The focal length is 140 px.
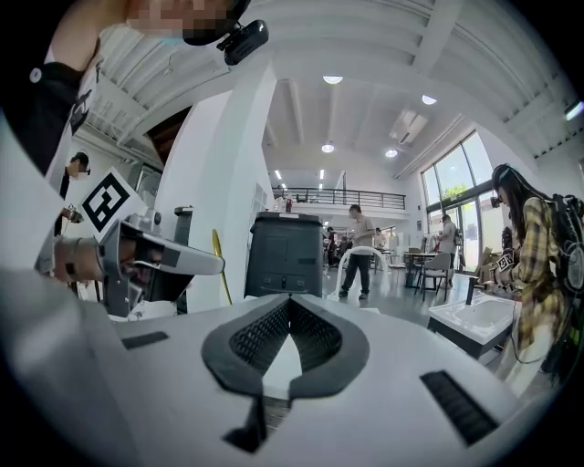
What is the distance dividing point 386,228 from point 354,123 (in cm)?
467.9

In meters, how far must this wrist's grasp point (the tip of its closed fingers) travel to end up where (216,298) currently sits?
0.594

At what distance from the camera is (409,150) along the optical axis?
4.229 meters

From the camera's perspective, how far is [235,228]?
2.127 feet

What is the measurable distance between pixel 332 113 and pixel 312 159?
6.823ft

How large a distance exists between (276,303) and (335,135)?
636.4 cm

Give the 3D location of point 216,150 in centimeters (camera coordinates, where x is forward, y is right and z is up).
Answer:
(61.6, -40.0, 41.1)

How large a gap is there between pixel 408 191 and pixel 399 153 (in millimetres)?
1742

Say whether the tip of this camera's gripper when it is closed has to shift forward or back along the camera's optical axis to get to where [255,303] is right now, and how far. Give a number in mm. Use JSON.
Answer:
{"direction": "back", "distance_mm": 23}

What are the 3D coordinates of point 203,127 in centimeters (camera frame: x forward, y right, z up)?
(126.0, -106.2, 120.7)

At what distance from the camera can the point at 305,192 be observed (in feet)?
20.652

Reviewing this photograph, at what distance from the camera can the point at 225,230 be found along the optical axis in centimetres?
56.9

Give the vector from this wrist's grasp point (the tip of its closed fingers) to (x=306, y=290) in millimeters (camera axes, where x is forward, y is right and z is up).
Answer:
(790, 101, -381)

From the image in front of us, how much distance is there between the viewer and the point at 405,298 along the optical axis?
1.805 meters

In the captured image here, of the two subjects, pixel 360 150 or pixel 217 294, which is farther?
pixel 360 150

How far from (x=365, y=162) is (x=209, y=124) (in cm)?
621.6

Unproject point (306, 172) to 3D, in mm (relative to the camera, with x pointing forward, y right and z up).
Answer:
(6007, 622, 2508)

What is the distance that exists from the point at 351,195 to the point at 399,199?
89.12 inches

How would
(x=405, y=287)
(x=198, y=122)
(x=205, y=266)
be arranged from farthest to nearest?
(x=405, y=287) > (x=198, y=122) > (x=205, y=266)

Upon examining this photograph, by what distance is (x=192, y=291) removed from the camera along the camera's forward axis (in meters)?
0.541

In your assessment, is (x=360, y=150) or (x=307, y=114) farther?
(x=360, y=150)

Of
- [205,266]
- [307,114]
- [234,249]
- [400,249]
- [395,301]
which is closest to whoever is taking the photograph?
[205,266]

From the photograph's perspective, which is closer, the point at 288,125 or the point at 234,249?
the point at 234,249

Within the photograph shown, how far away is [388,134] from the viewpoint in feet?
13.253

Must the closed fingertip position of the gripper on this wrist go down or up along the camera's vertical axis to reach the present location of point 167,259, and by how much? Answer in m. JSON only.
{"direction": "up", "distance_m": 0.019}

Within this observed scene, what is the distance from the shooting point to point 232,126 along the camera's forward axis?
62.5 cm

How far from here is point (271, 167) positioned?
5.851m
